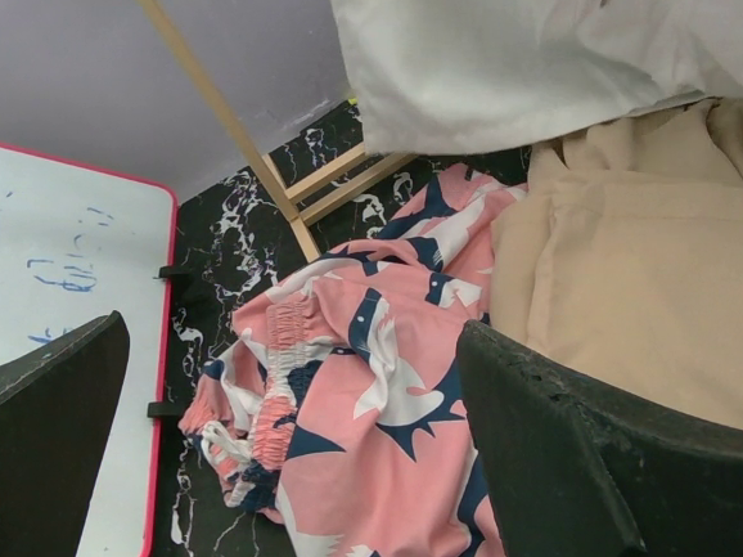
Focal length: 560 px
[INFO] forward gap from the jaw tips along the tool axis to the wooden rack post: 317 millimetres
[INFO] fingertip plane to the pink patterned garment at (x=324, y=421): 60 millimetres
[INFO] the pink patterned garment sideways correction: 19 millimetres right
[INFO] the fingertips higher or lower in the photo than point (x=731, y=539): higher
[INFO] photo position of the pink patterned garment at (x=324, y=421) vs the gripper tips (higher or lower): lower
